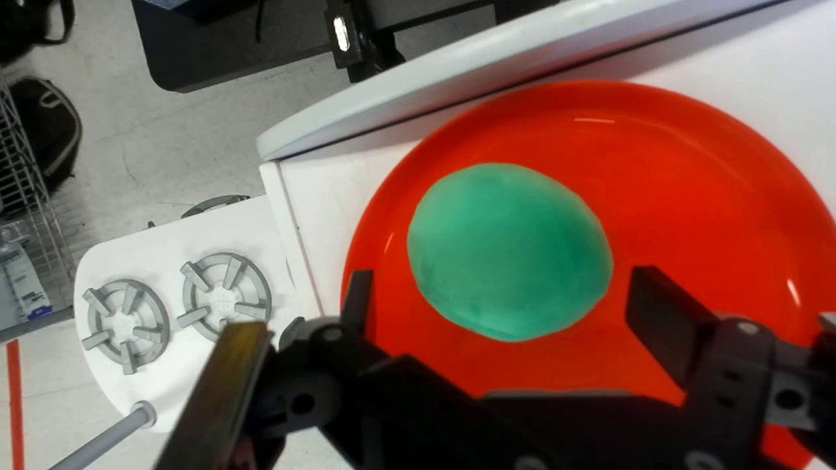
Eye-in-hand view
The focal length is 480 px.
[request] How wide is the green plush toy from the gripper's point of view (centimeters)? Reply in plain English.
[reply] Just about 6.8 centimetres.
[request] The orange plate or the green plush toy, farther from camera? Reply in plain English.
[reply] The orange plate is farther.
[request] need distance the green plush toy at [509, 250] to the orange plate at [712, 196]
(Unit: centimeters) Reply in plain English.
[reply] Estimated: 8.9 centimetres.
